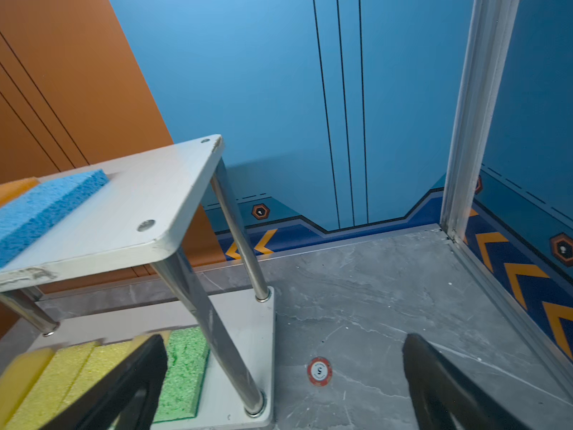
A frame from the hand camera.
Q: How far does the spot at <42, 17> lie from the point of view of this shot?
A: About 0.383 m from the camera.
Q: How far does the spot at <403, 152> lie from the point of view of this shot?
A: About 0.523 m from the camera.
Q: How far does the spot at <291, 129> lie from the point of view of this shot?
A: About 0.492 m from the camera.
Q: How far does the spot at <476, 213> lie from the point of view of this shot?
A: About 0.529 m from the camera.
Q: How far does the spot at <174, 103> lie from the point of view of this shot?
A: About 0.462 m from the camera.
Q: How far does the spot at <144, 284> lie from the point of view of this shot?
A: About 0.656 m from the camera.
